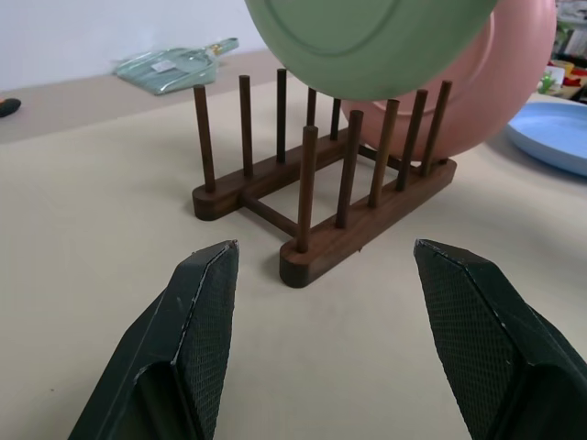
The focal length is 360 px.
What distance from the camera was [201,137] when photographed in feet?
0.805

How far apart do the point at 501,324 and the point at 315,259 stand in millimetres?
153

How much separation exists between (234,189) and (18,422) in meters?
0.181

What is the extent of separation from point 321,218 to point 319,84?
9.7cm

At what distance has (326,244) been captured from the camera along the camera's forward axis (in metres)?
0.226

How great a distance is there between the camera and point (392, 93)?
9.08 inches

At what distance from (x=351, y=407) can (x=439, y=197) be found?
21.5 centimetres

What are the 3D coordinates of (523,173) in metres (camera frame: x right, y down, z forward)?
(0.229, -0.047, 0.358)

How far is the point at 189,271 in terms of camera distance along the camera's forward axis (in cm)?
7.7

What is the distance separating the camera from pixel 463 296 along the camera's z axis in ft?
0.249

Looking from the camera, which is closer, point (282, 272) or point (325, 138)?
point (282, 272)

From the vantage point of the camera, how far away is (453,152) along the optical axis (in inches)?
12.21

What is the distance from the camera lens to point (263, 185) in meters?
0.296

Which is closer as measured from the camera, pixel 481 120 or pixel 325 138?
pixel 481 120

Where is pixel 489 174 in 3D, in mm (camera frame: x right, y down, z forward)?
(192, -46, 353)

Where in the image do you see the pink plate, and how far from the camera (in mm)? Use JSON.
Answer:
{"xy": [515, 87], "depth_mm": 264}

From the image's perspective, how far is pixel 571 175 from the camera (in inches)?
14.21

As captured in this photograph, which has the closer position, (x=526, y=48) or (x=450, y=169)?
(x=526, y=48)
